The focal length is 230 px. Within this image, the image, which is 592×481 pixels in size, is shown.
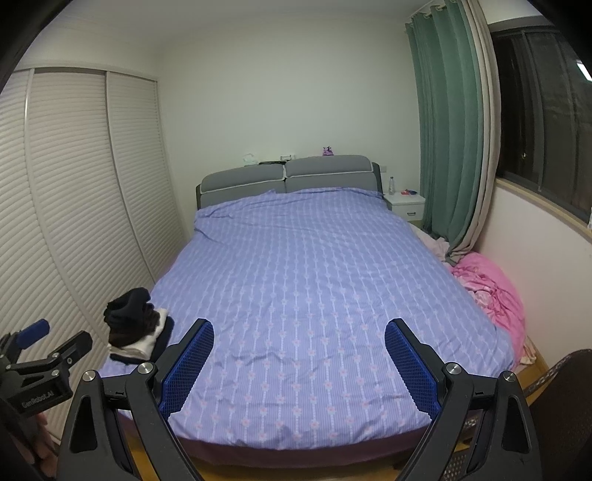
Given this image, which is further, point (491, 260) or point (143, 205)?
point (143, 205)

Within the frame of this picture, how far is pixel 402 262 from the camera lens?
1.166m

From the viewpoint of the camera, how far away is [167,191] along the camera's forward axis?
232.8cm

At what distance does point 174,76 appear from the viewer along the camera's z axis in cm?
175.6

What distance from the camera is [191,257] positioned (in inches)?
56.77

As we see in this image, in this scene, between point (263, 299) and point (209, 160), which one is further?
point (209, 160)

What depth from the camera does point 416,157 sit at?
7.493 feet

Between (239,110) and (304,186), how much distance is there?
1137mm

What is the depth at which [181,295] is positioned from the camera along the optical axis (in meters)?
1.085

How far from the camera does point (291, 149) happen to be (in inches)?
90.25

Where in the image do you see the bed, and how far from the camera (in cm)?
(315, 288), 105.7 cm

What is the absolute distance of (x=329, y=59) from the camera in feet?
5.819

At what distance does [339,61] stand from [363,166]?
1.252 m

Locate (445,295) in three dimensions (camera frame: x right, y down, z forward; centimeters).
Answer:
(68.3, 19.5, 89.3)

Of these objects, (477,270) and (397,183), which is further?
(397,183)

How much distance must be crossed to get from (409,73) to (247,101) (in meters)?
1.859

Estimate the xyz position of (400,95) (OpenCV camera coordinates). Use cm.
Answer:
(113.6, -177.5, 190.3)

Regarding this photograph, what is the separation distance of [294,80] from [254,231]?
1.731 metres
